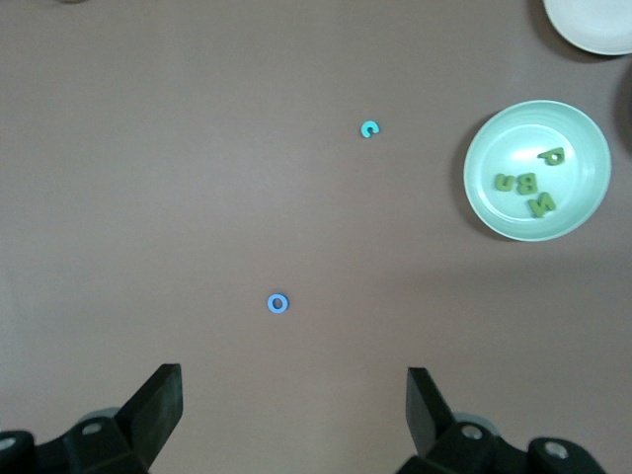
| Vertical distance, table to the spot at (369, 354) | 0 cm. |
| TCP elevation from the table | 45 cm. |
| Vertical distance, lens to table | 60 cm. |
